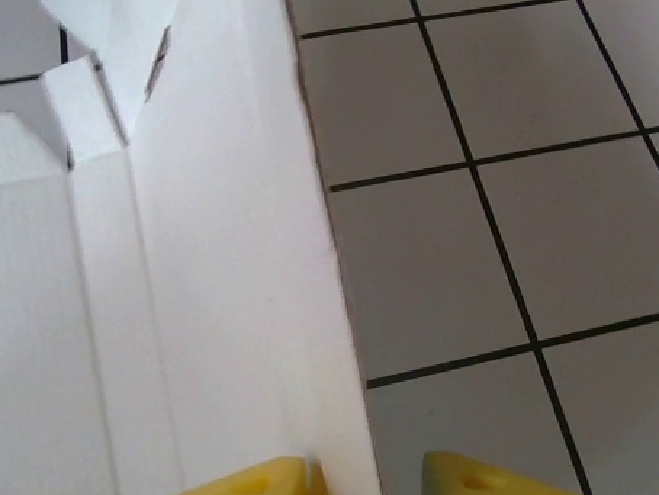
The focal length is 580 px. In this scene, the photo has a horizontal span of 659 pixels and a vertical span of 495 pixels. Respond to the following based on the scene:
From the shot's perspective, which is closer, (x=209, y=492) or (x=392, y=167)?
(x=209, y=492)

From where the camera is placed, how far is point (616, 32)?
33.6 centimetres

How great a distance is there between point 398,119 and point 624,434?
18.9 centimetres

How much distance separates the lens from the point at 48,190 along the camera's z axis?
10.14 inches

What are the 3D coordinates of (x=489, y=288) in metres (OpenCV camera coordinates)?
(0.077, 0.020, 0.271)

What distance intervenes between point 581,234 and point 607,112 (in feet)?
0.26

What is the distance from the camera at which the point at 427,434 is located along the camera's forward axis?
0.800ft

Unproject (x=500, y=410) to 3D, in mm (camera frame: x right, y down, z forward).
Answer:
(76, 72, 248)

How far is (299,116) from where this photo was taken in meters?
0.07

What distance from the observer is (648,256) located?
0.28 metres

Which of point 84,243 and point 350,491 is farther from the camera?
point 84,243

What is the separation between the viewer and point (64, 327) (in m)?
0.25

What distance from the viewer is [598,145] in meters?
0.30

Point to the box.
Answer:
(208, 208)

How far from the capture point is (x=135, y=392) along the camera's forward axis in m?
0.24

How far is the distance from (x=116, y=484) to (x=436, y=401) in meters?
0.14

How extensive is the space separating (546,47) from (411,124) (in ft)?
0.32

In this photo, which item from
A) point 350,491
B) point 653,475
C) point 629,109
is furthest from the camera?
point 629,109
